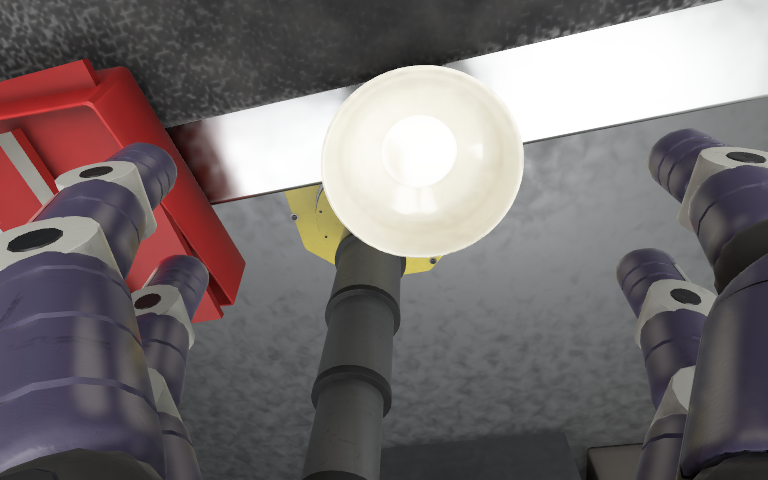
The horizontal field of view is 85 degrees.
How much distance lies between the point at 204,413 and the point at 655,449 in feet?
7.10

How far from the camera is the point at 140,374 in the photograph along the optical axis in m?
0.08

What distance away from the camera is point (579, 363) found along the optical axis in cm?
166.9

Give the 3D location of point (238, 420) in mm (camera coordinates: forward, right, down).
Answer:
(1953, -677, 840)

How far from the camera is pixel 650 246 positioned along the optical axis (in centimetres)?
139.0

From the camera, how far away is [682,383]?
5.21 inches

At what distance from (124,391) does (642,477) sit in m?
0.13

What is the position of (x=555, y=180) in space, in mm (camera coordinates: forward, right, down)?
(1291, 527, -183)

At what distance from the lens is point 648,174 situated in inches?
49.88

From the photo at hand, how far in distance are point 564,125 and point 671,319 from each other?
0.23 meters

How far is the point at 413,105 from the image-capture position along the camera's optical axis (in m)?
0.33

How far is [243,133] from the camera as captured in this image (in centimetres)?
36.0

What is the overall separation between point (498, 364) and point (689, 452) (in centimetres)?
174.7

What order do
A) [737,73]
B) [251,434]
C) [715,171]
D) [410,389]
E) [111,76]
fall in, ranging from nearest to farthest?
1. [715,171]
2. [111,76]
3. [737,73]
4. [410,389]
5. [251,434]

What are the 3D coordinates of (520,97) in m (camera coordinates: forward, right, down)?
(0.335, 0.109, -0.114)

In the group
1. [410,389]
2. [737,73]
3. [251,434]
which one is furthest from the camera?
[251,434]

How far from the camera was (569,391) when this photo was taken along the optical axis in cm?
175.1

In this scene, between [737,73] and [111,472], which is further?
[737,73]

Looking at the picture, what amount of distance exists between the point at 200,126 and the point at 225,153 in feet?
0.10

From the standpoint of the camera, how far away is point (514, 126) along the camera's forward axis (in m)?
0.29

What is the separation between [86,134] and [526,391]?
1820 mm

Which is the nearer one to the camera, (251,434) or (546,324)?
(546,324)

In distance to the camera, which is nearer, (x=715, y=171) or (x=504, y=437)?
(x=715, y=171)
